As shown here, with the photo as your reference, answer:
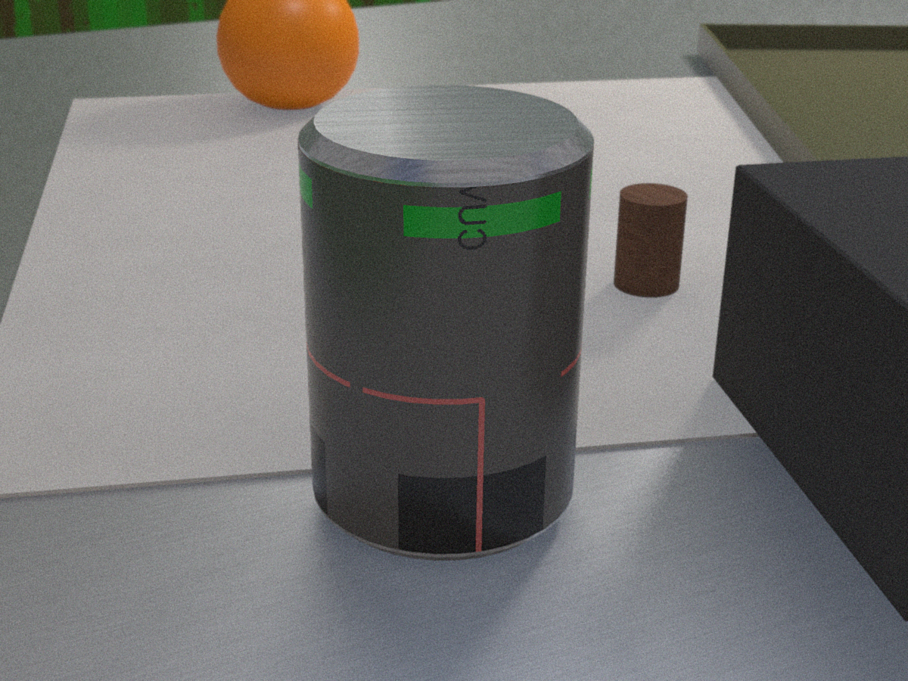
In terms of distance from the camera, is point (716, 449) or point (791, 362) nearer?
point (791, 362)

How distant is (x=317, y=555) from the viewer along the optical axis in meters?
0.347

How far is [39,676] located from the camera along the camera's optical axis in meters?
0.303

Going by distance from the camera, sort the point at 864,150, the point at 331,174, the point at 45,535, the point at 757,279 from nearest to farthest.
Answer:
the point at 331,174
the point at 45,535
the point at 757,279
the point at 864,150

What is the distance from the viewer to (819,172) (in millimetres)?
398

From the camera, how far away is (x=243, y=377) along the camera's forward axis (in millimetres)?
435

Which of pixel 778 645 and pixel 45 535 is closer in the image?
pixel 778 645

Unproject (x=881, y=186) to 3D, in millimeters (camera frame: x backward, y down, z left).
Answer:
(-387, -46, -127)

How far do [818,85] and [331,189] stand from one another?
1.777 ft

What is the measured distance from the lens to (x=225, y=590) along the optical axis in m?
0.333

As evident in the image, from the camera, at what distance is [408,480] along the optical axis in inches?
12.92

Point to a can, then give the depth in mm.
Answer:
(444, 314), 307 mm

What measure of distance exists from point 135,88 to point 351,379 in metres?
0.497

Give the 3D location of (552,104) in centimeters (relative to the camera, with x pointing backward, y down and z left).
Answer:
(-33.8, -6.1, -2.6)

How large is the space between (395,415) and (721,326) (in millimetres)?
148

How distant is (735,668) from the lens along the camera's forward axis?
0.308 meters

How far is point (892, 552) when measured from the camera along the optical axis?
324 millimetres

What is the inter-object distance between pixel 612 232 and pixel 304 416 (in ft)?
0.658
